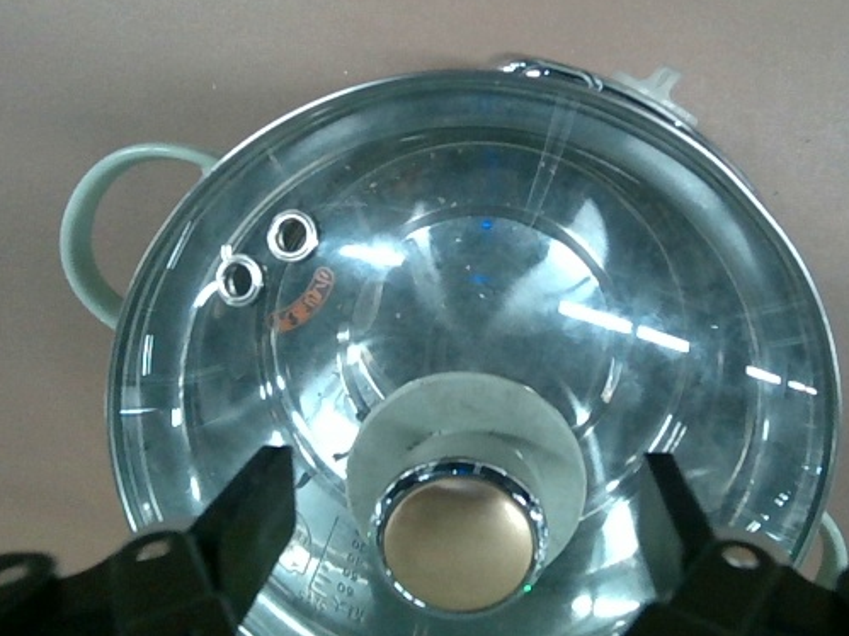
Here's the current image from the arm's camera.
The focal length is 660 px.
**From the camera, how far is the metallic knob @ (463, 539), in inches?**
6

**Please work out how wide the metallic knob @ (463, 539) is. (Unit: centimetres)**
4

